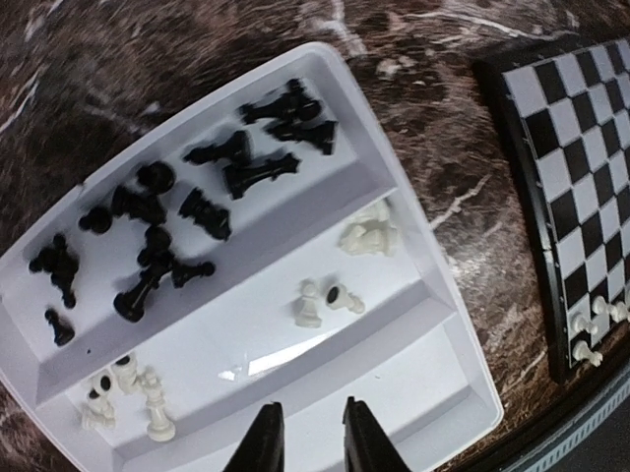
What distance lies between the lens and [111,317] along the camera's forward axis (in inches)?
7.13

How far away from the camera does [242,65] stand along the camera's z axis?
0.177 metres

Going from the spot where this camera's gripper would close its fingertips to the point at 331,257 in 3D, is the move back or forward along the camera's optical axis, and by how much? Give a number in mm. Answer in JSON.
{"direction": "forward", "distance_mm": 102}

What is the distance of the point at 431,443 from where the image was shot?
0.202 m

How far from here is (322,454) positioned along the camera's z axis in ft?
0.703

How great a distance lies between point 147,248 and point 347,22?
18.1 cm

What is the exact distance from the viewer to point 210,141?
0.175 m

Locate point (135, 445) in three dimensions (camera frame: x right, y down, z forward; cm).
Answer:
(-12.6, 15.4, 19.4)

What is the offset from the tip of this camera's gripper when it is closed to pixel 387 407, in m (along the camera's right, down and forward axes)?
(0.055, 0.067, 0.122)

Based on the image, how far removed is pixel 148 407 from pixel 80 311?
7.9 centimetres

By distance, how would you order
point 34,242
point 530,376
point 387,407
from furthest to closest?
point 530,376
point 387,407
point 34,242

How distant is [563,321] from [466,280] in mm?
108

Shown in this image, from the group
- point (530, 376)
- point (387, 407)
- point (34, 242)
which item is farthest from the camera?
point (530, 376)

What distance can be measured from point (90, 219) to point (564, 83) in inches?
13.40

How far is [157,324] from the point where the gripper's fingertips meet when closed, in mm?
113

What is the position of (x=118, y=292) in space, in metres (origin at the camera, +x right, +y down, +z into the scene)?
(-0.113, 0.033, 0.180)

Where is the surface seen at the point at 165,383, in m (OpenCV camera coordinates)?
(-0.091, 0.094, 0.191)

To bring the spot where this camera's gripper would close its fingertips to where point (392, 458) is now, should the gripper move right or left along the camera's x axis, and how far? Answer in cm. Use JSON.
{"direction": "right", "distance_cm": 1.6}

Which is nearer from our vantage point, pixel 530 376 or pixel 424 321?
pixel 424 321

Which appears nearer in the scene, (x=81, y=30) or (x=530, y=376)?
(x=81, y=30)

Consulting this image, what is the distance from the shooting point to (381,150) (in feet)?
0.506

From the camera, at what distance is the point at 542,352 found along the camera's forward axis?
0.237 metres

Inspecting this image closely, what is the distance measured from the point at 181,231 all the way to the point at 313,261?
0.252 feet

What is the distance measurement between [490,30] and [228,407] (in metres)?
0.324

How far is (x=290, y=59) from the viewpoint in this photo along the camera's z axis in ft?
0.463

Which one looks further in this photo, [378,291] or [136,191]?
[378,291]

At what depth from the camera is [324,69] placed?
0.499ft
